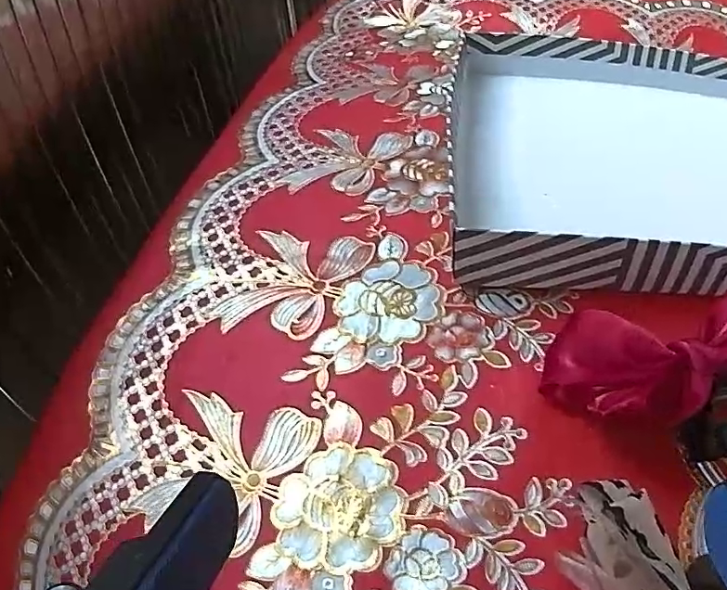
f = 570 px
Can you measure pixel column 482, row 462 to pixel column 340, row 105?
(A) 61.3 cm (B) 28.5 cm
(B) 28.5 cm
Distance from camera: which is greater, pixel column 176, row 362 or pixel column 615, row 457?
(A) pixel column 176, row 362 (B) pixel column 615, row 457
(A) pixel column 176, row 362
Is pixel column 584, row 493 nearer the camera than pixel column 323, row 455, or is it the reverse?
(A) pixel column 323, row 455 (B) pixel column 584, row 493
(B) pixel column 584, row 493
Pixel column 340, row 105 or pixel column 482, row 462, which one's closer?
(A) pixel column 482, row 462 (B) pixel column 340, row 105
(A) pixel column 482, row 462
